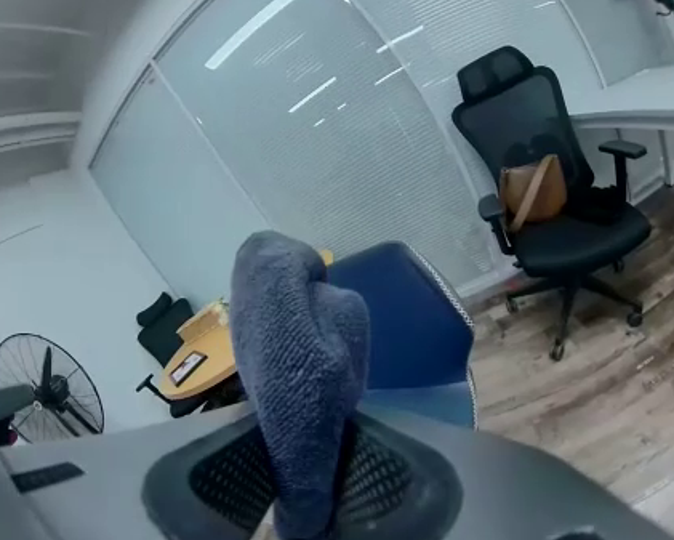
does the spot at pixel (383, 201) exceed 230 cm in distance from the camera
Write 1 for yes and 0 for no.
0
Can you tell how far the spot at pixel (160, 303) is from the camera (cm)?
161.0 cm
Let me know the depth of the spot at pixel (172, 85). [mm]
1045 mm
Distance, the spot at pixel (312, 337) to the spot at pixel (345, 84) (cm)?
130.1 cm
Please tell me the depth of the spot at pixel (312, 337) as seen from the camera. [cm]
7.7 cm
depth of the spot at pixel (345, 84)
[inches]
39.4 in
